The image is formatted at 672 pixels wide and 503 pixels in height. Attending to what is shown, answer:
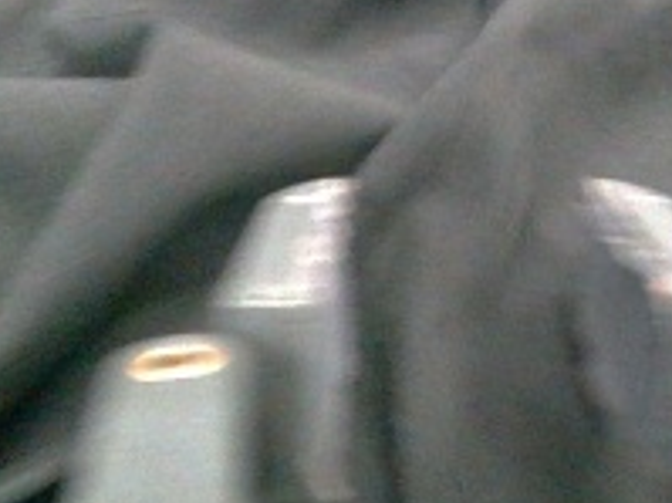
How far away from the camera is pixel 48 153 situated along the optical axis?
0.396 ft

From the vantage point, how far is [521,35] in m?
0.132

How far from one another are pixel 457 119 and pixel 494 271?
2.8cm

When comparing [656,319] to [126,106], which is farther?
[126,106]

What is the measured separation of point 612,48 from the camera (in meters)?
0.133

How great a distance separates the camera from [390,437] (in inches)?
3.97

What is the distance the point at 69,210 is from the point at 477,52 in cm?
7.4

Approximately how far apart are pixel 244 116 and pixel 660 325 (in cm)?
7.3

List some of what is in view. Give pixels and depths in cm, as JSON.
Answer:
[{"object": "garment", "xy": [200, 79], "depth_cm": 12.2}]

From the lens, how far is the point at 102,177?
0.111m

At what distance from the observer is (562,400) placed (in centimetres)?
10.3

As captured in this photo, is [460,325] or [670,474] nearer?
[670,474]

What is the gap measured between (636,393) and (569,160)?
0.183 ft

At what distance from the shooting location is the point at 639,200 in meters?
0.091

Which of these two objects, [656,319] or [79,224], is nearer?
[656,319]

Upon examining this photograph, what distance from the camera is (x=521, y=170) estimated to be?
12.1cm

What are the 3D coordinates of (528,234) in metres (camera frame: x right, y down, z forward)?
(0.032, -0.003, 0.117)

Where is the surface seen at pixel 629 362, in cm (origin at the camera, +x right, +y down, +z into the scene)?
(3.4, 1.3, 8.2)
